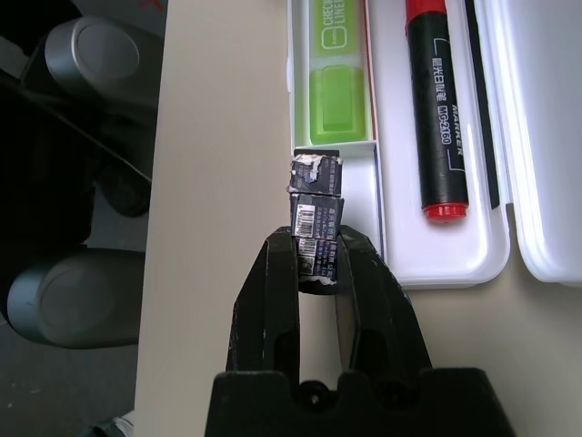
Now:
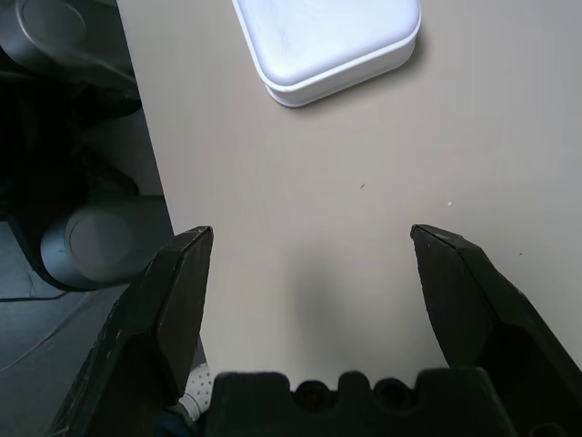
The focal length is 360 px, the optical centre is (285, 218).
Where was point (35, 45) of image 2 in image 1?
[79, 71]
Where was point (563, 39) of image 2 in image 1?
out of view
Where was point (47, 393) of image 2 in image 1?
out of view
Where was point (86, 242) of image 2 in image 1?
[61, 299]
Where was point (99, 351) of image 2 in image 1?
on the gripper
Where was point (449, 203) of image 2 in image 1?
out of view
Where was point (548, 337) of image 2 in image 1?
on the gripper
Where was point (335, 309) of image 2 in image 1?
out of view
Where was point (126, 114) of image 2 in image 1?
hidden
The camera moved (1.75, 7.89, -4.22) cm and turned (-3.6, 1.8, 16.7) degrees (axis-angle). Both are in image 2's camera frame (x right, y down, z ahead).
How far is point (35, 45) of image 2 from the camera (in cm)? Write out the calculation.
Match in image 1: (79, 71)
Lens distortion: small
Without the rotation = (79, 71) rotated by (3.6, -1.8, -16.7) degrees = (20, 112)
Disparity in y = 112 - 45 = 67 px
Pixels from centre = 112 - 218 = -106 px
Depth = (focal length * move down - pixels from centre * move ahead) / disparity = (360 * 7.89 - (-106) * (-4.22)) / 67 = (2840.4 - 447.32) / 67 = 2393.08 / 67 = 35.7 cm
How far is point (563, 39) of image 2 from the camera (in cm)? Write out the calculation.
Match in image 1: out of view, so can't triangulate
Estimated depth ≈ 17.8 cm
